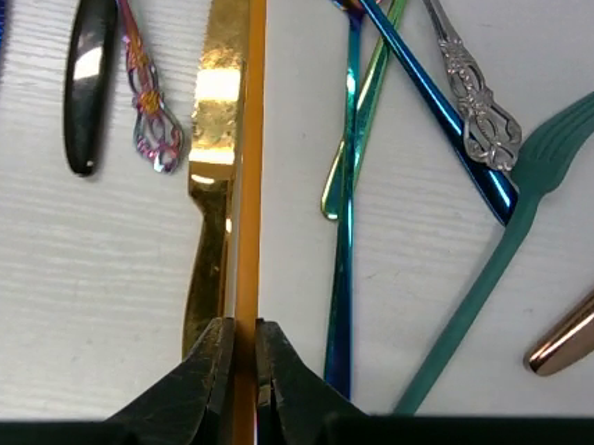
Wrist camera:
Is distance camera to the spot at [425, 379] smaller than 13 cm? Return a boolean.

False

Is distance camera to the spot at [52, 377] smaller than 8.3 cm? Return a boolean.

False

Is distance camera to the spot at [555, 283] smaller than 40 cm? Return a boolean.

True

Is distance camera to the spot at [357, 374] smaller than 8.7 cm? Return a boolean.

False

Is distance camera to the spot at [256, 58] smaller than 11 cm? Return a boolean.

False

